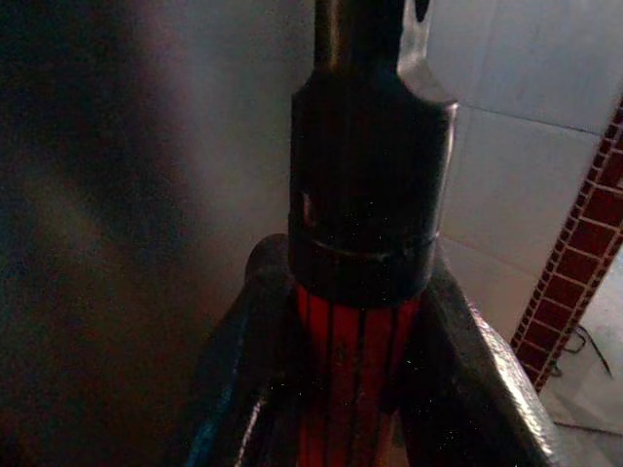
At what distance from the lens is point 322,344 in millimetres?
66

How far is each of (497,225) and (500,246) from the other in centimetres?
3.9

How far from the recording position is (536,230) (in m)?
0.628

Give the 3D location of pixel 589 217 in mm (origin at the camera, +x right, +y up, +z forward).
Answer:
(399, 22, 571)

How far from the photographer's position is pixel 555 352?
2.225 ft

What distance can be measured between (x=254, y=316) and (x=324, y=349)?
0.044ft

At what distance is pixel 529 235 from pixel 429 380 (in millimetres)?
667

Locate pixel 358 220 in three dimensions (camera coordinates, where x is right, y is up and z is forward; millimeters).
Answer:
(6, 2, 56)

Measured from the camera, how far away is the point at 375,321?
0.203 feet

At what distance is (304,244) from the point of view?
0.199 feet

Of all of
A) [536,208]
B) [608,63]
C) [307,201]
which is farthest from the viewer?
[536,208]

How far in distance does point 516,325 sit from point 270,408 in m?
0.770

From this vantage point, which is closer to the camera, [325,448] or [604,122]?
[325,448]

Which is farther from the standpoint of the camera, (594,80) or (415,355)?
(594,80)

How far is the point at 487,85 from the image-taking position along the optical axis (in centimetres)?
60.4

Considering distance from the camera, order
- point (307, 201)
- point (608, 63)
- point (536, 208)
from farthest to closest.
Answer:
1. point (536, 208)
2. point (608, 63)
3. point (307, 201)

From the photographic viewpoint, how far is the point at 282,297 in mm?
66

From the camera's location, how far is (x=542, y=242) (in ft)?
2.065

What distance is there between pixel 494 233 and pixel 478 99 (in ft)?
0.737

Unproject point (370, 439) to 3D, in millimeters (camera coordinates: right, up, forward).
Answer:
(11, -39, 75)

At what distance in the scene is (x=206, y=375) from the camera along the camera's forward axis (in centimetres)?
5.8
